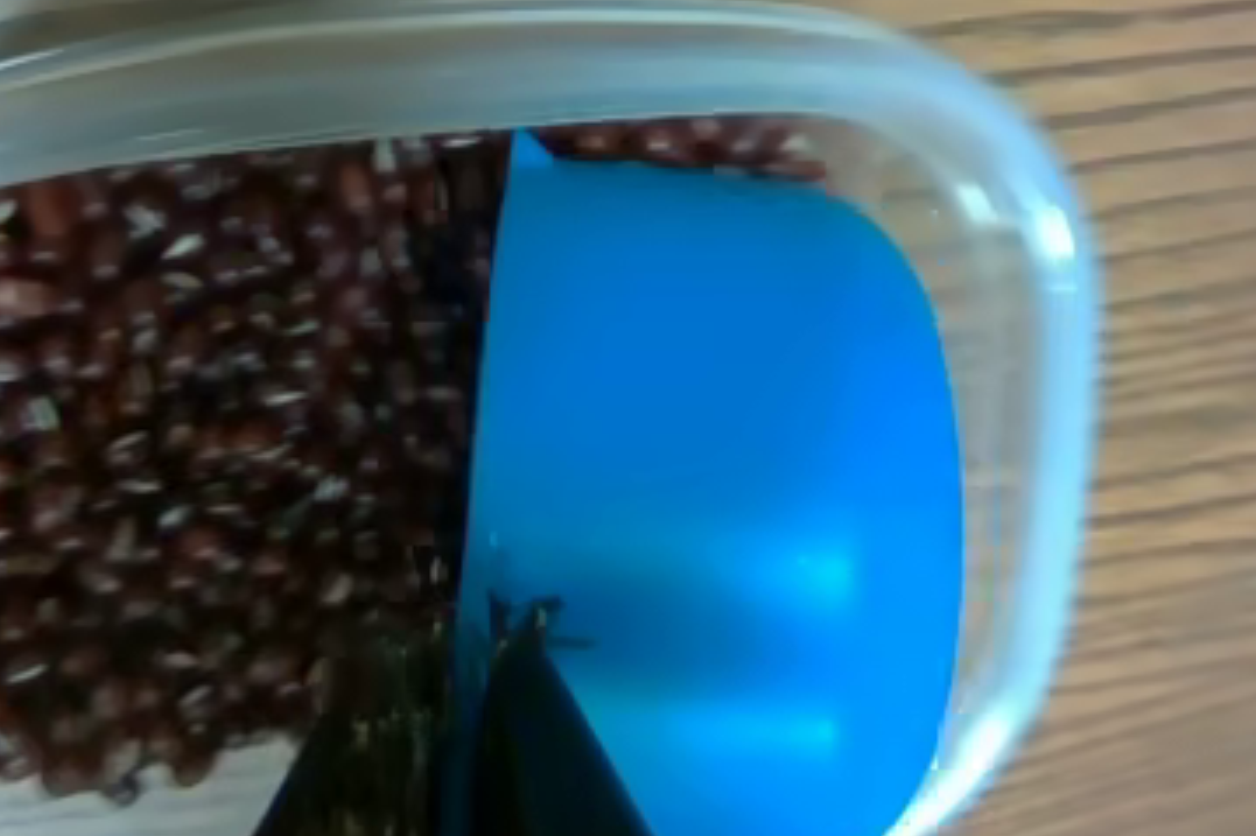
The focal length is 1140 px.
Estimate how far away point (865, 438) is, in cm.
10.2
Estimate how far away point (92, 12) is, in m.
0.167
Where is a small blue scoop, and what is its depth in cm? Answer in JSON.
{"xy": [732, 491], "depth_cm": 9.7}
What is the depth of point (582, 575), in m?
0.094
